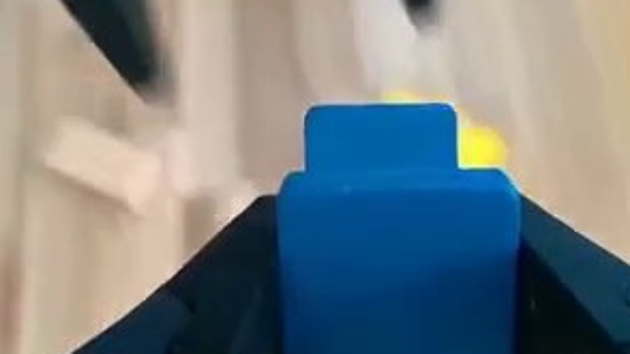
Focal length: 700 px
Give the depth of pixel (223, 140) relative to the camera.
1: 14.9 inches
2: 29.9 inches
-> 1
What's the depth of pixel (31, 89) in this frame?
1: 16.1 inches
2: 55.2 inches
3: 29.8 inches
-> 1
From the viewpoint of this shot, is pixel (46, 342) under 10 inches away?
1: No
2: Yes
-> 1
Please tell me the depth of pixel (328, 192) as seen from the camera.
1: 3.4 inches
2: 6.1 inches
-> 1
Depth estimate for pixel (504, 260), please.
1: 6.8 inches
2: 3.4 inches
-> 2
Tell me how far into the scene pixel (20, 183) sits, measured from the camera.
1: 3.7 inches
2: 7.6 inches
3: 15.4 inches
4: 1.8 inches
-> 3
Checking: how far is pixel (328, 192) from pixel (46, 342)?
1: 6.3 inches
2: 12.6 inches
-> 2
